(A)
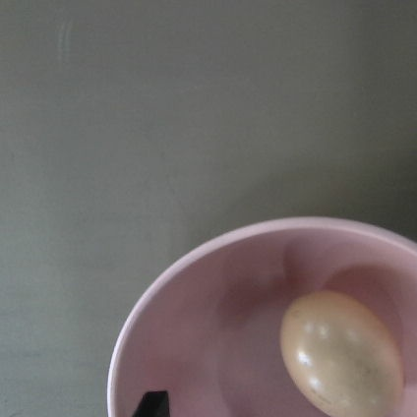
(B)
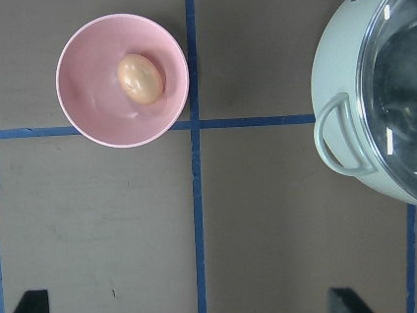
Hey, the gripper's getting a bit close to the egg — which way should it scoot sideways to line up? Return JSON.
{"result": "left"}
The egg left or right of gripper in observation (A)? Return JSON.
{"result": "right"}
